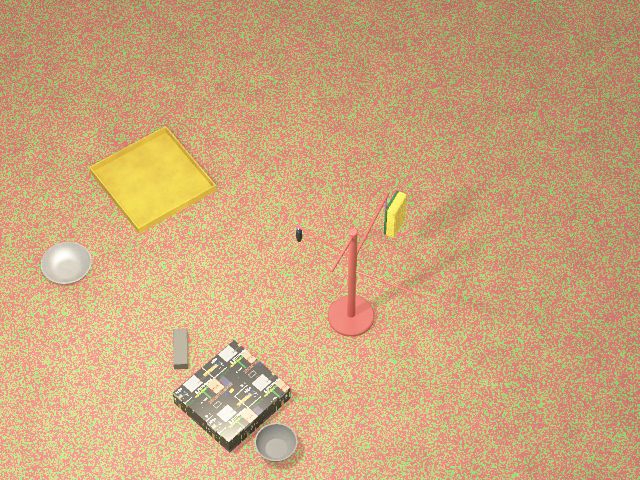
Would you say the sponge seen at (395, 214) sits under 7.6 m away from the camera? True or false?
true
is the box seen at (231, 395) closer than 5 m to the camera
True or false?
true
How far is the block seen at (180, 348) from where the picture was taken?
roughly 3.73 m
Distance of pixel (134, 210) from the lens?
roughly 3.98 m
Is the bowl seen at (275, 442) out past 9 m from the camera? True or false?
false
Report the point-to-point distance between the box seen at (231, 395) and the bowl seen at (275, 442).
roughly 0.14 m
What distance separates pixel (165, 328) from the camera?
roughly 3.79 m
